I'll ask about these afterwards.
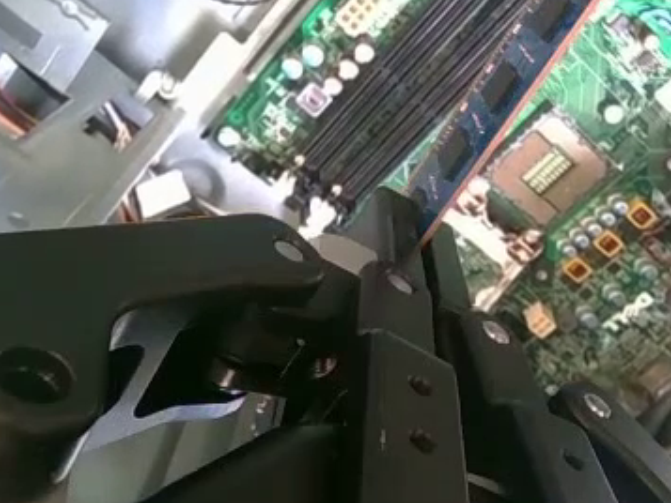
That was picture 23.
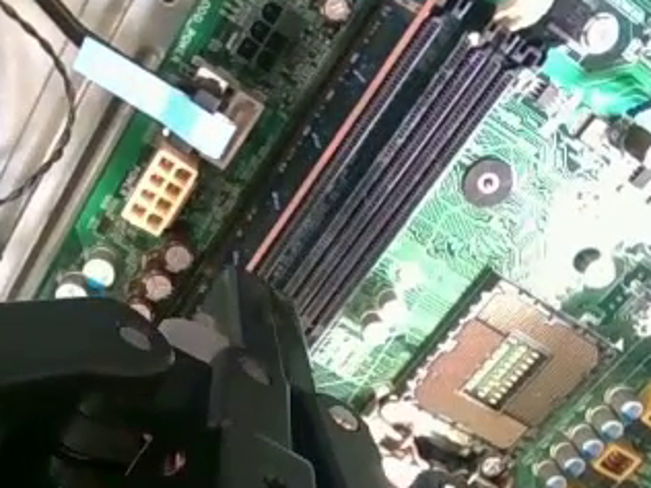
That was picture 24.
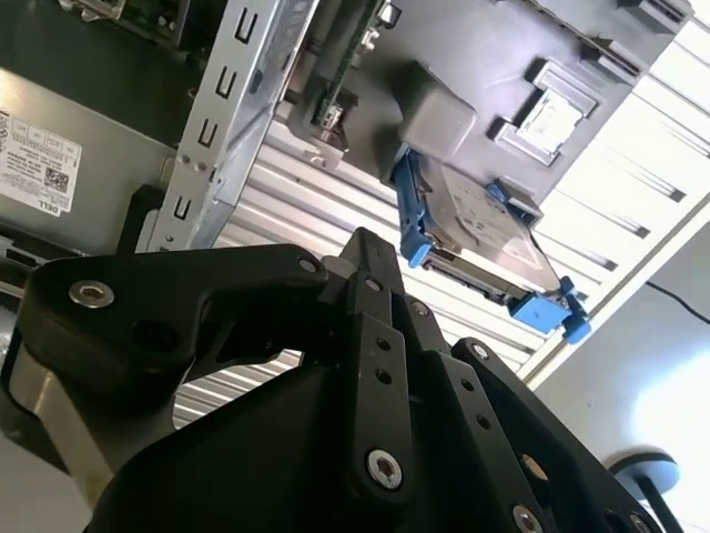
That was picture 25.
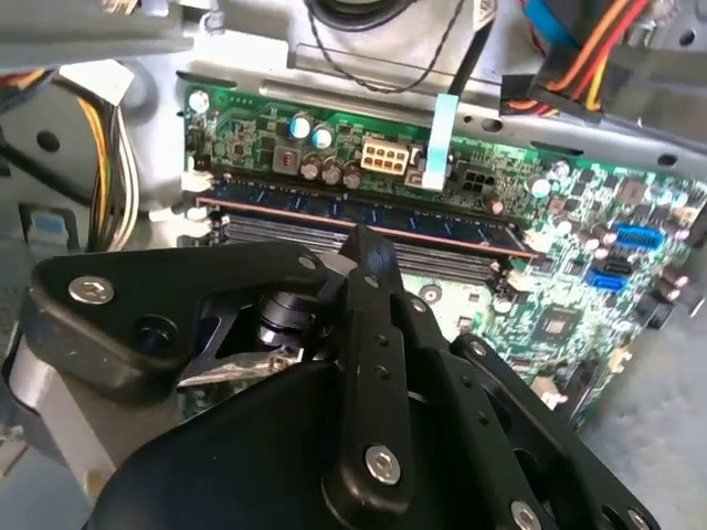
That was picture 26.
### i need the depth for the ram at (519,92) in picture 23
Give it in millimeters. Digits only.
141

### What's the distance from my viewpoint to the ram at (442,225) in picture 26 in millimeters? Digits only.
182

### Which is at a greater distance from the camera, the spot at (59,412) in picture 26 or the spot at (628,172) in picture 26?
spot at (628,172) in picture 26

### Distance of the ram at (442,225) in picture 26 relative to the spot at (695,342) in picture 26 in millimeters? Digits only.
138

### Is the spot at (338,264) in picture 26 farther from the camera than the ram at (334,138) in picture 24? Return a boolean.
false

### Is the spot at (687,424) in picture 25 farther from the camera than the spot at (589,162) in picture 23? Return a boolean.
true

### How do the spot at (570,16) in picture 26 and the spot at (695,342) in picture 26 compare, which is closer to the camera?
spot at (570,16) in picture 26

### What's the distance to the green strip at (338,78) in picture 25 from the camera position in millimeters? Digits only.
256

